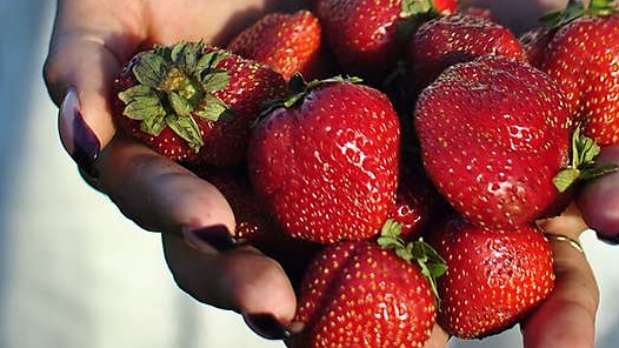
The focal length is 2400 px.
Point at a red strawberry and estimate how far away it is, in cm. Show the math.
Position in the image: (193, 100)
Edges: (114, 96), (280, 88)
Apparent size = sqrt((280 - 114)**2 + (96 - 88)**2) = 166 px
True size ~ 5.5 cm
Distance from the camera = focal length * true size / apparent size = 2400 * 5.5 / 166 = 79.5 cm
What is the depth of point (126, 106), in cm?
77.6
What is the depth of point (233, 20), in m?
0.85
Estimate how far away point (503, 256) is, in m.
0.77
